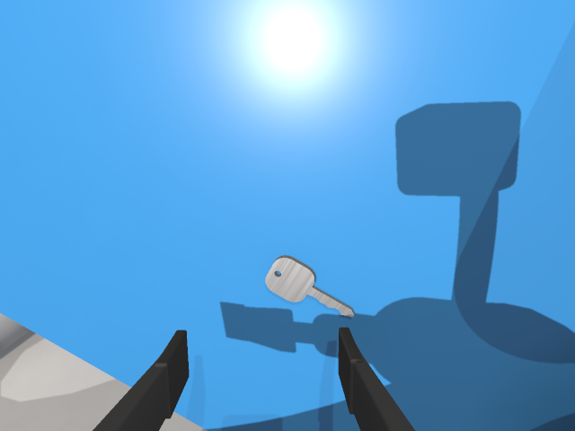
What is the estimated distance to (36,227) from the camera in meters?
0.209

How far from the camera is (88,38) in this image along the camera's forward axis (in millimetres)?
157

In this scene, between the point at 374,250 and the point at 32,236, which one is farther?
the point at 32,236

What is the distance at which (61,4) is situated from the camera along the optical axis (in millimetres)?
154

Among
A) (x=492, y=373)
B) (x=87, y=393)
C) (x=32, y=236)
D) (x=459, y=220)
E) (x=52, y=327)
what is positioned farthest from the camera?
(x=87, y=393)

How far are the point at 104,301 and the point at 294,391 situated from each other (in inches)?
5.69

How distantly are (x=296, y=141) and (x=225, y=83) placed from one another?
1.72 inches

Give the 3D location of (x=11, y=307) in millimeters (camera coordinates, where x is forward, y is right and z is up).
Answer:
(244, -215, -72)

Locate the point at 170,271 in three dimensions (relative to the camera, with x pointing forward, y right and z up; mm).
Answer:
(198, -74, -35)

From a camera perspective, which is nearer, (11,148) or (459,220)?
(459,220)

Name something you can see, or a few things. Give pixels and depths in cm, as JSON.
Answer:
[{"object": "key", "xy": [299, 284], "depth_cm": 17.7}]

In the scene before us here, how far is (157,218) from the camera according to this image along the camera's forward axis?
0.186m

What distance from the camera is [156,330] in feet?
0.718

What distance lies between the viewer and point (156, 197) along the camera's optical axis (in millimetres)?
181

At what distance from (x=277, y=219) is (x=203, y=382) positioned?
0.143 meters

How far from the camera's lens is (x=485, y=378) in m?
0.176

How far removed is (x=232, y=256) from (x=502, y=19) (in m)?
0.164

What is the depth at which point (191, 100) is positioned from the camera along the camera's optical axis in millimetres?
156
